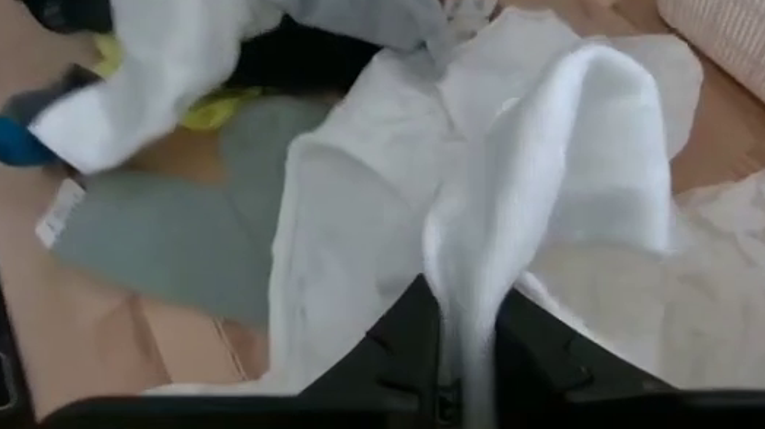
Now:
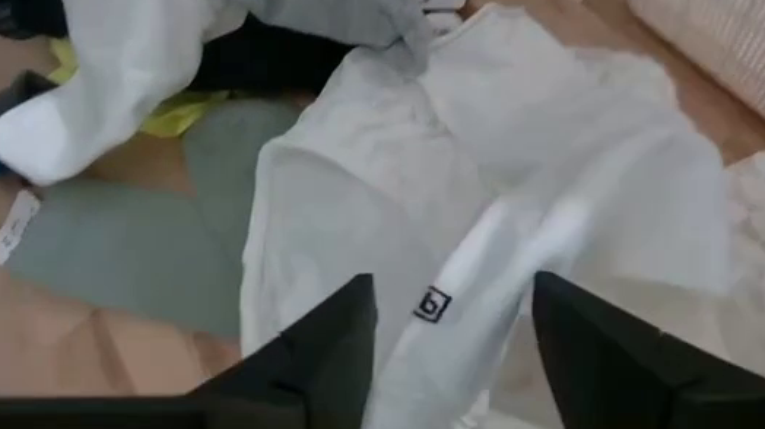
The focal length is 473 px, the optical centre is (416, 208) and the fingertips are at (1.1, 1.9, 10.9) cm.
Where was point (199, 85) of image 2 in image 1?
[235, 82]
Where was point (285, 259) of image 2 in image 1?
[312, 251]
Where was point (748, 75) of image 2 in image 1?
out of view
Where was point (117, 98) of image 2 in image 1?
[159, 93]
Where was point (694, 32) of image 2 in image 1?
[723, 38]
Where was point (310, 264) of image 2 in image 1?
[335, 257]
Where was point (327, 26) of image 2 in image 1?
[357, 28]
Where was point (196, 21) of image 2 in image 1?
[234, 20]
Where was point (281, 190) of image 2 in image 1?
[308, 185]
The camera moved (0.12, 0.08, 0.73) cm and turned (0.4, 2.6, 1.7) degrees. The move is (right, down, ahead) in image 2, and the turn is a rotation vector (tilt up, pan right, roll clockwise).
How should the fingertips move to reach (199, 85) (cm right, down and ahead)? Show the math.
Same point in image 1: (235, 82)
Lens distortion: small
Without the rotation = (235, 82) rotated by (-0.4, -2.6, -1.7) degrees = (207, 89)
Disparity in x = 207 − 199 = 8 px, too small to triangulate
Depth ≈ 29.8 cm
Right of the camera = (x − centre x) × depth ÷ focal length = (199 − 416) × 29.8 ÷ 473 = -13.7 cm
Down from the camera = (y − centre y) × depth ÷ focal length = (85 − 208) × 29.8 ÷ 473 = -7.7 cm
From the fingertips = (right, down, depth) − fingertips = (-13.7, -7.7, 29.8) − (1.1, 1.9, 10.9) = (-14.8, -9.6, 18.9) cm
If I closed now, would that point be between the fingertips? no
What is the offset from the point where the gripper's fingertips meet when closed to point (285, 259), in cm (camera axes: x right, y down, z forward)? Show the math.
Same point in image 1: (312, 251)
Lens distortion: small
Without the rotation = (312, 251) rotated by (-0.4, -2.6, -1.7) degrees = (291, 258)
Disparity in x = 291 − 285 = 6 px, too small to triangulate
Depth ≈ 25.3 cm
Right of the camera = (x − centre x) × depth ÷ focal length = (285 − 416) × 25.3 ÷ 473 = -7.0 cm
Down from the camera = (y − centre y) × depth ÷ focal length = (259 − 208) × 25.3 ÷ 473 = 2.7 cm
From the fingertips = (right, down, depth) − fingertips = (-7.0, 2.7, 25.3) − (1.1, 1.9, 10.9) = (-8.1, 0.8, 14.4) cm
If I closed now, would that point be between the fingertips? no
